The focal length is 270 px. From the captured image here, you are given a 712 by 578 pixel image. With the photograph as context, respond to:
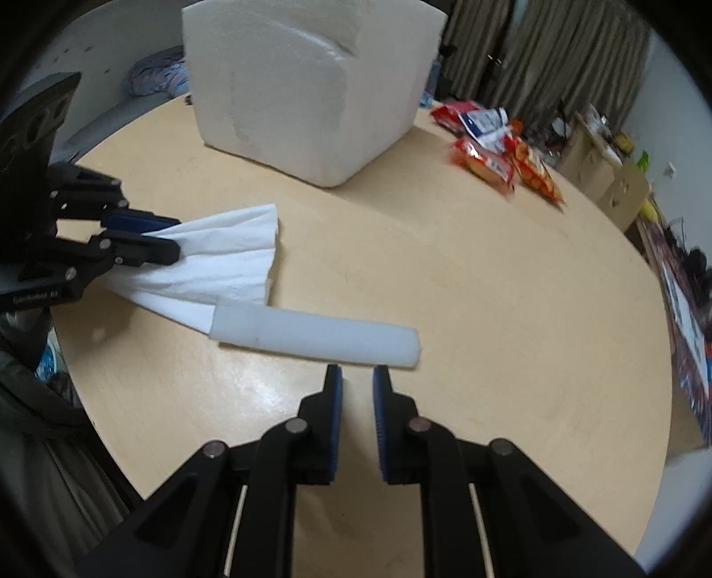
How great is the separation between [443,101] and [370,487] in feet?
11.409

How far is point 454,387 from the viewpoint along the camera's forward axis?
13.8 centimetres

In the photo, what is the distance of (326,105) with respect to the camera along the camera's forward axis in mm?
134

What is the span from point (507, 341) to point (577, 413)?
86 millimetres

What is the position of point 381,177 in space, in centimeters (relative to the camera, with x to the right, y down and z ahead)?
(2.1, -10.7, 21.5)

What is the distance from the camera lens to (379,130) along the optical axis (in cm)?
19.1

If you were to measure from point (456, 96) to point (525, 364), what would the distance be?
372.0 centimetres

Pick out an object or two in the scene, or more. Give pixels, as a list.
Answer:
- snack packets [503,151]

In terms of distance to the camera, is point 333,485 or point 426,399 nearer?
point 333,485

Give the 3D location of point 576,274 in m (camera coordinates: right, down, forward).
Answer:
(0.218, -0.029, 0.205)

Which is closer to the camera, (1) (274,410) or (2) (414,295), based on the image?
(1) (274,410)

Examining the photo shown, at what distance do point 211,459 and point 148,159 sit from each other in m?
0.314

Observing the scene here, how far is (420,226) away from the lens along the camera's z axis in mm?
193

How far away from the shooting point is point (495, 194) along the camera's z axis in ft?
0.774

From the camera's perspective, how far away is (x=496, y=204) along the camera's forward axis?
22.7cm

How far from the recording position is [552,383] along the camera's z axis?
14.7 cm

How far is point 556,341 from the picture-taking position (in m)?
0.163

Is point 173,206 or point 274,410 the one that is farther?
point 173,206
